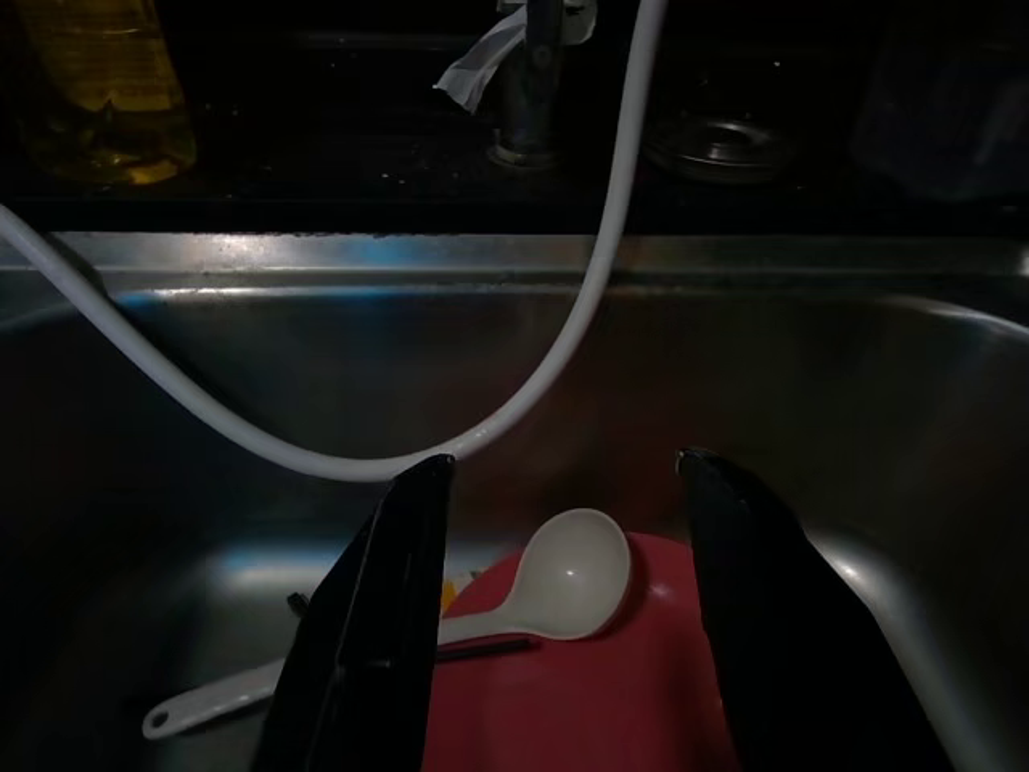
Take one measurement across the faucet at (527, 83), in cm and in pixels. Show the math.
Physical size ≈ 2.4 cm
Edges: (500, 82), (557, 85)
Size in pixels = sqrt((557 - 500)^2 + (85 - 82)^2) = 57 px
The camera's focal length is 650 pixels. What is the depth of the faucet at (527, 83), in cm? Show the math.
Depth = focal length * physical size / size in pixels = 650 * 2.4 / 57 = 27.4 cm
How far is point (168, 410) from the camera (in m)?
0.296
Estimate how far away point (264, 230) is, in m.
0.291
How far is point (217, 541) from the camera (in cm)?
36.2
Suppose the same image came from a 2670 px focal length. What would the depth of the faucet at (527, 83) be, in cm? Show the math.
Depth = focal length * physical size / size in pixels = 2670 * 2.4 / 57 = 112.4 cm
